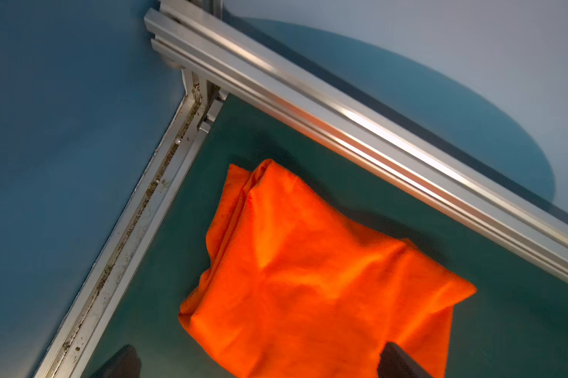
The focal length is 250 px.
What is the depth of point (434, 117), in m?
0.217
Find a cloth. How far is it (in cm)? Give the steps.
Pixel: (312, 289)
Edges: (208, 252), (448, 345)
Apparent span = √((448 - 208)² + (345 - 252)²) = 257 px
Physical span ≈ 25.1 cm
Depth = focal length × physical span / apparent span = 250 × 25.1 / 257 = 24.4 cm
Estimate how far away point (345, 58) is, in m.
0.204
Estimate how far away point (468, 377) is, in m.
0.283
